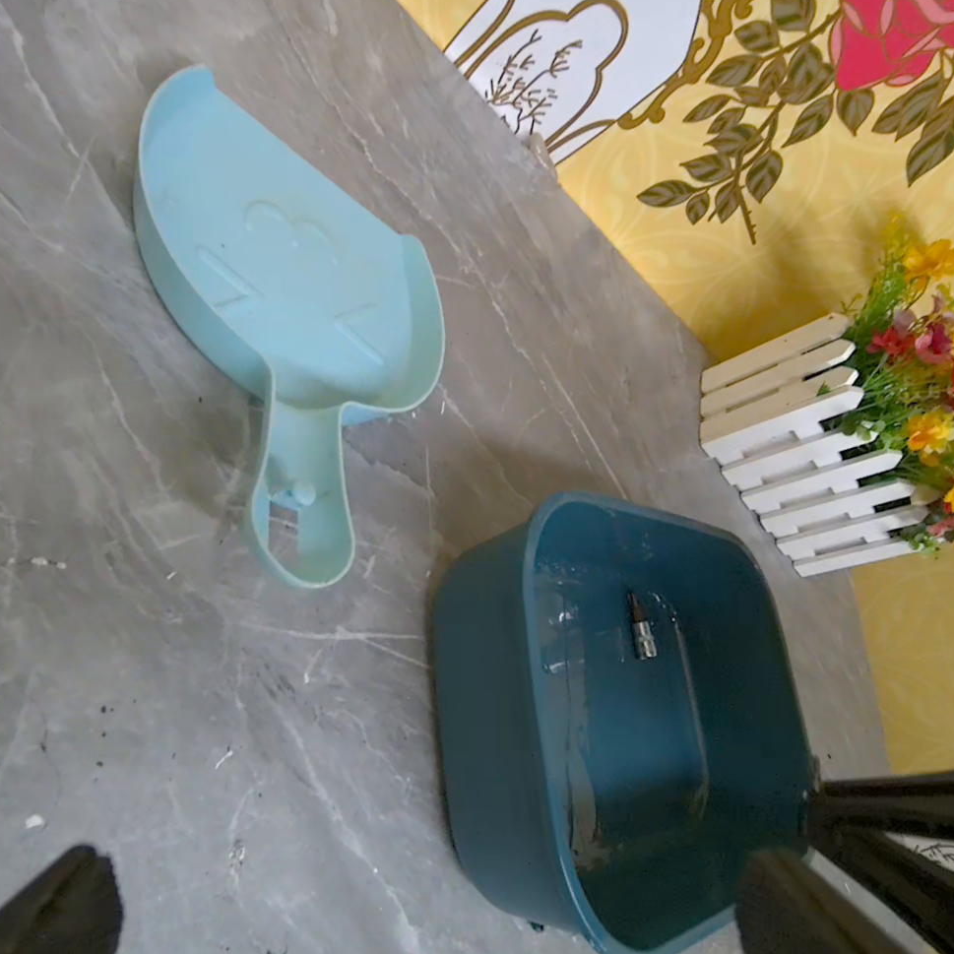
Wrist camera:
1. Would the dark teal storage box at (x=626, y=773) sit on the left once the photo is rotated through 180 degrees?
yes
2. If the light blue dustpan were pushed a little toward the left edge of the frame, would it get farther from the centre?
yes
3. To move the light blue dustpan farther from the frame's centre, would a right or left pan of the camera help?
right
